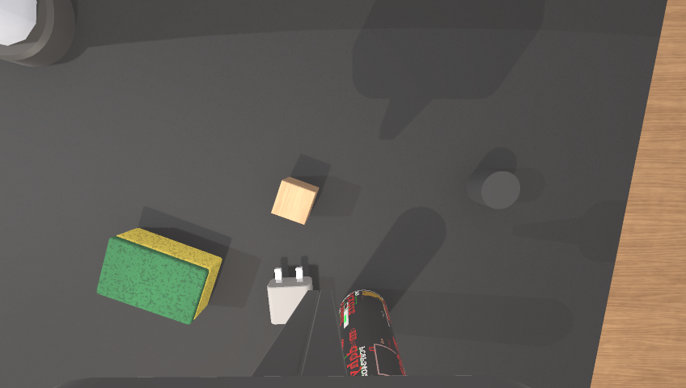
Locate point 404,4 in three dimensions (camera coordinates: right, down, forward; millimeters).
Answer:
(56, -173, 229)

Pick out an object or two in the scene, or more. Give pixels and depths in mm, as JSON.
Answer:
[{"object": "block", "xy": [294, 200], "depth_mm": 227}, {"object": "plug", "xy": [286, 294], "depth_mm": 255}, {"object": "sponge", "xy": [158, 275], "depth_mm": 239}, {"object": "can", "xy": [368, 336], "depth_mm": 203}]

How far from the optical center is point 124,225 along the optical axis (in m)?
0.27

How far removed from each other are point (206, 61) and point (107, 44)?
3.66 inches

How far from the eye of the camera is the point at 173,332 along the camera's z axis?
0.939 ft

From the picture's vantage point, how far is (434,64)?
237 mm

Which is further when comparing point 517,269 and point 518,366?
point 518,366

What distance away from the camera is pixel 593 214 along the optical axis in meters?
0.26

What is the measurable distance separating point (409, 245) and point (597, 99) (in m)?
0.23

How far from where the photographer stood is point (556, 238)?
0.27 metres

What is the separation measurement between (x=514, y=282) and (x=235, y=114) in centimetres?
34.4

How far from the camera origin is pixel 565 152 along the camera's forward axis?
0.25 metres

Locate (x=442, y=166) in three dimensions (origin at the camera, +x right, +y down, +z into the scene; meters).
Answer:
(0.101, -0.028, 0.253)

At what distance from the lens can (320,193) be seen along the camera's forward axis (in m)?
0.26

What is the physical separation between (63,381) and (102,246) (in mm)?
185

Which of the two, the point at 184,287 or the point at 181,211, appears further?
the point at 181,211

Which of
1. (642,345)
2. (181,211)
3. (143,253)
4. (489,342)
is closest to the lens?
(143,253)

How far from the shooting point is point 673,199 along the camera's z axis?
1.10 metres
